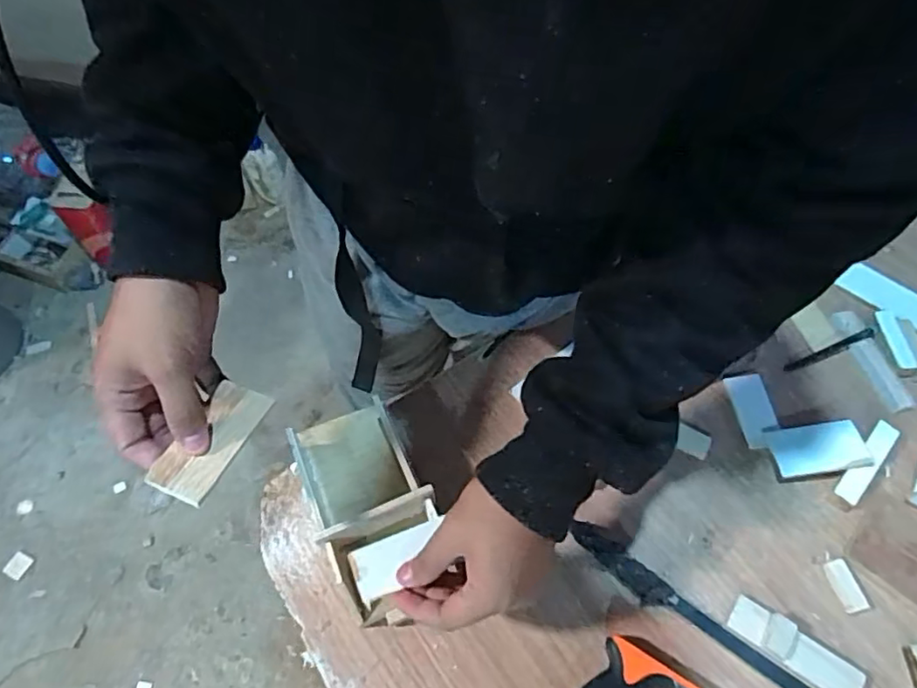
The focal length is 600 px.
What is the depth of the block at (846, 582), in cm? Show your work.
Opposite edges: (830, 559), (860, 612)
Physical size across the view ≈ 4.8 cm
Size in the image = √((860 − 830)² + (612 − 559)²) = 61 px
Depth = focal length × physical size ÷ size in the image = 600 × 4.8 ÷ 61 = 47.2 cm
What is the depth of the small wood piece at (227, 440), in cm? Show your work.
Opposite edges: (248, 388), (168, 495)
Physical size across the view ≈ 8.6 cm
Size in the image = √((248 − 168)² + (495 − 388)²) = 134 px
Depth = focal length × physical size ÷ size in the image = 600 × 8.6 ÷ 134 = 38.5 cm
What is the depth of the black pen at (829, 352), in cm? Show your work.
Opposite edges: (784, 371), (874, 331)
Physical size across the view ≈ 9.5 cm
Size in the image = √((874 − 784)² + (371 − 331)²) = 98 px
Depth = focal length × physical size ÷ size in the image = 600 × 9.5 ÷ 98 = 58.2 cm
